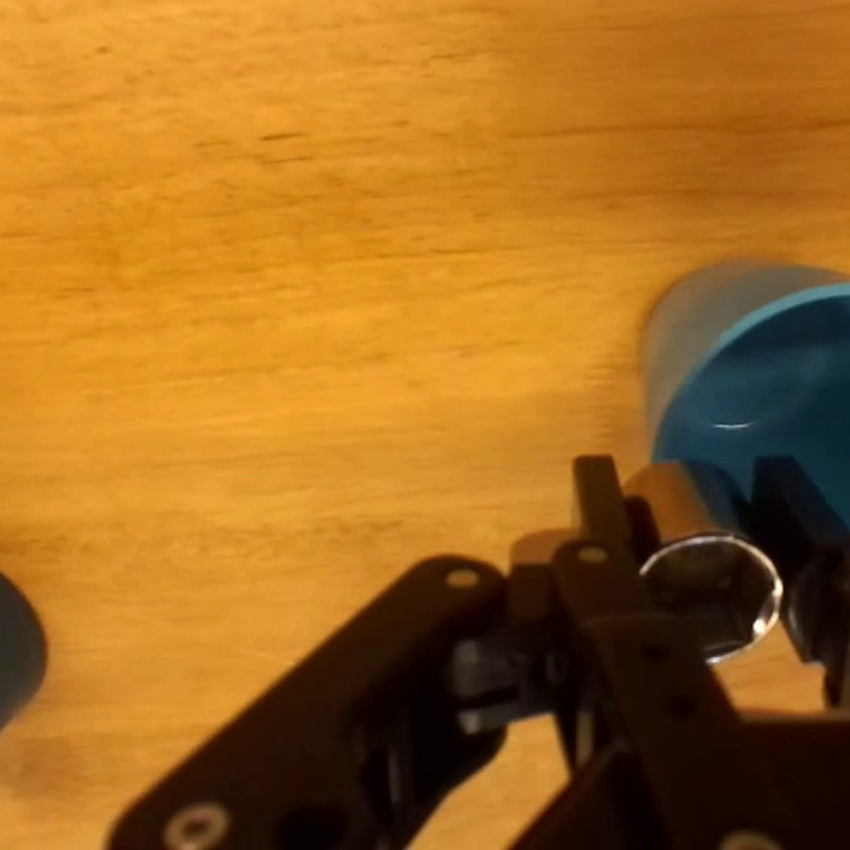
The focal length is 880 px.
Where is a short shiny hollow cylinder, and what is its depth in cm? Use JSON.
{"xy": [710, 576], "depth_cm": 14.6}
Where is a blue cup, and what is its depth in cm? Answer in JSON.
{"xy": [812, 365], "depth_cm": 25.4}
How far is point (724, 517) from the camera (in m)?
0.148
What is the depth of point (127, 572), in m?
0.283
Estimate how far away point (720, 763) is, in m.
0.078
